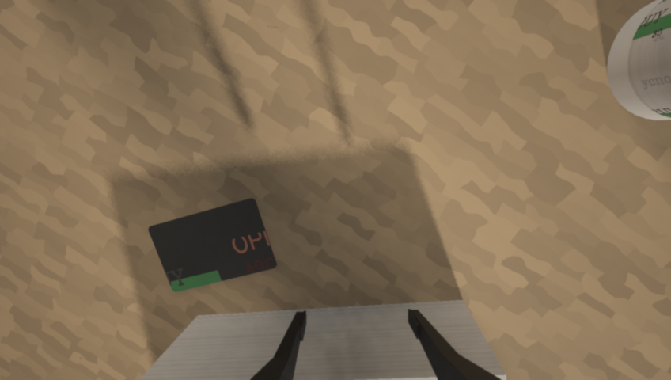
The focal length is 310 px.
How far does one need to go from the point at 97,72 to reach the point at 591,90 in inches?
12.51

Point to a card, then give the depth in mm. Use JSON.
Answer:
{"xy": [213, 245], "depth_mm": 230}

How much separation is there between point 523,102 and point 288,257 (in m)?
0.18

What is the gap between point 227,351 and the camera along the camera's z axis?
0.20m

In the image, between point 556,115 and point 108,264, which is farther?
point 108,264

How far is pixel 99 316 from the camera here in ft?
0.83

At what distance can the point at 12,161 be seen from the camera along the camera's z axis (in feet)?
0.77

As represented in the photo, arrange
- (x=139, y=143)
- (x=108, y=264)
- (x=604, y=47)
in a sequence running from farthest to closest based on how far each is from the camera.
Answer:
1. (x=108, y=264)
2. (x=139, y=143)
3. (x=604, y=47)

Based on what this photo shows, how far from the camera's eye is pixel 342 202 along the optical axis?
216 mm

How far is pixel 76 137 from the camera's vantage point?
22.5 cm

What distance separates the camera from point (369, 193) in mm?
213

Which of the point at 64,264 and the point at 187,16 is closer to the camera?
the point at 187,16

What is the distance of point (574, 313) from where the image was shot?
8.45 inches

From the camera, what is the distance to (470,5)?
7.33 inches

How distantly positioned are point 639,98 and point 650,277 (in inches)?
4.67

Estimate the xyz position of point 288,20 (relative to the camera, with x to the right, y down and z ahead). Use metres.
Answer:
(-0.030, -0.106, 0.197)

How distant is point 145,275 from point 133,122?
0.12 metres

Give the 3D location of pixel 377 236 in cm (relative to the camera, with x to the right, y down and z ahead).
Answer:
(2.9, 3.2, 21.8)
